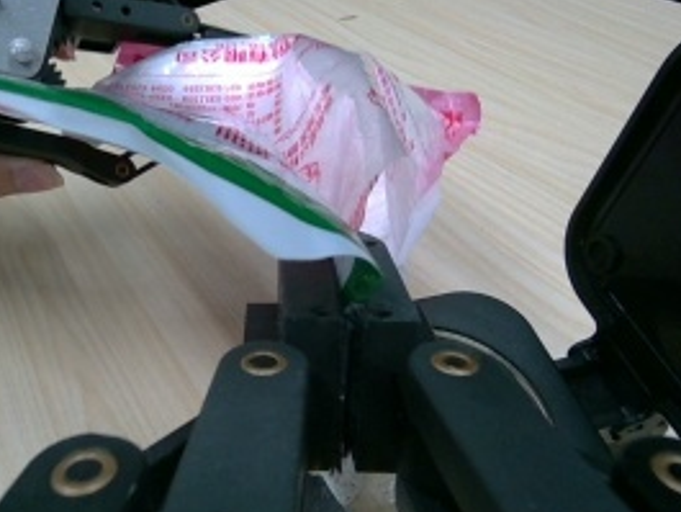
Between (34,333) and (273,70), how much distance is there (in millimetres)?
177

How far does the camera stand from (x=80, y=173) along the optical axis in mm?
201

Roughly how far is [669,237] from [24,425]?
23.2 cm

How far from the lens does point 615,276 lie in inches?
5.75

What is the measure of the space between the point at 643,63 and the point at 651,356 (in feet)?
1.156

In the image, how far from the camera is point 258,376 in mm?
68

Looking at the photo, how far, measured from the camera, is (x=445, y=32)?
45.0cm

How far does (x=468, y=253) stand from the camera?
28.8cm

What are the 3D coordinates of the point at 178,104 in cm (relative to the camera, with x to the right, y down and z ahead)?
(-5.1, -4.8, 17.1)

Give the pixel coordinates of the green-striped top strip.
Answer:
(122,145)

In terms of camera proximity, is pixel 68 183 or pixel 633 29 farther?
pixel 633 29

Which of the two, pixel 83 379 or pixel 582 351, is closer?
pixel 582 351

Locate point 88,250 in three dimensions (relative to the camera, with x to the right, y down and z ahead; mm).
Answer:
(-134, -3, 285)

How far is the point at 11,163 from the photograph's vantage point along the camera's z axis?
187 mm

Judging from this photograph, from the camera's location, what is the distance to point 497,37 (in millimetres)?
444

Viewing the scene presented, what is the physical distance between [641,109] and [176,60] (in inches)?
5.13

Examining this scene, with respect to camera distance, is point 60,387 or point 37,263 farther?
point 37,263

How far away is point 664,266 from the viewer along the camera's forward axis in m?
0.132
